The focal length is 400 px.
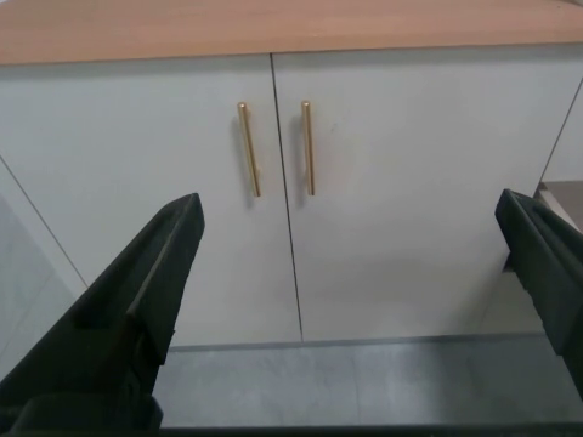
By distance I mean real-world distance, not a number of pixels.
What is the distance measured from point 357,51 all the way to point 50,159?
1.471 feet

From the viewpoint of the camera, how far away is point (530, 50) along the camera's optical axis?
0.473 metres

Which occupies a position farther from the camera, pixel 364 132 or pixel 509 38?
pixel 364 132

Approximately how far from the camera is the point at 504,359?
3.246ft

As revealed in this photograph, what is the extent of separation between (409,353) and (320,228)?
550 millimetres

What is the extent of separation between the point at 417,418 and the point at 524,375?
314 mm

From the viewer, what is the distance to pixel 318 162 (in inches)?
23.40

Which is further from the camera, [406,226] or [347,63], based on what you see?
[406,226]

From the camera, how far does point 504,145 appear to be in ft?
1.873

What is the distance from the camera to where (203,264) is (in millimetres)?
743

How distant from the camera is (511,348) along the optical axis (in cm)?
100.7

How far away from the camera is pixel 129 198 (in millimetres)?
635

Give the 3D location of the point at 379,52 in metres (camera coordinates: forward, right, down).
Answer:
(0.478, 0.108, -0.203)

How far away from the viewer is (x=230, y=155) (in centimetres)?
58.3

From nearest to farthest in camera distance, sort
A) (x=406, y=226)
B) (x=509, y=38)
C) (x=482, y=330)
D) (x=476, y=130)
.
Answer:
(x=509, y=38)
(x=476, y=130)
(x=406, y=226)
(x=482, y=330)

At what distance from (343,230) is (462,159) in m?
0.229

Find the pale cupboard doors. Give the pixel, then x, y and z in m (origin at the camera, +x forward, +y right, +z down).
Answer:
(276,243), at (0.716, -0.026, 0.044)

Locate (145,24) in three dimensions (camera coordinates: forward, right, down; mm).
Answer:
(531, -189, -252)
